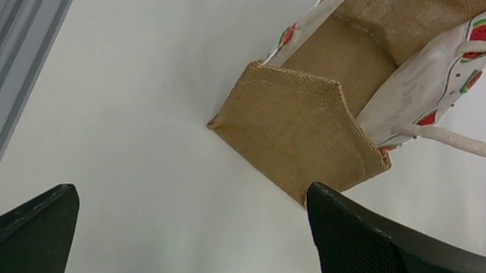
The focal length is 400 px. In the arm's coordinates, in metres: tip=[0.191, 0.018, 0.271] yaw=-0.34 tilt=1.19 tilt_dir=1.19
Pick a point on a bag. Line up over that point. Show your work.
Bag: pixel (353, 56)
Where the gripper would land: (169, 241)
Gap right in the picture ≈ 0.213 m
Gap up in the picture ≈ 0.210 m
Picture right, in the arm's axes = (cos(yaw), sin(yaw)) = (cos(-0.34), sin(-0.34)) = (0.943, -0.333)
Picture up, in the arm's axes = (-sin(yaw), cos(yaw)) = (0.333, 0.943)
Move = gap right * picture right + gap up * picture up = 0.213 * (0.943, -0.333) + 0.210 * (0.333, 0.943) = (0.271, 0.127) m
Goal = tip + move = (0.191, 0.018) + (0.271, 0.127) = (0.462, 0.145) m
Length of the move = sqrt(0.271^2 + 0.127^2) = 0.299 m
Lined up to begin with (within 0.02 m)? 0.299 >= 0.02, so no
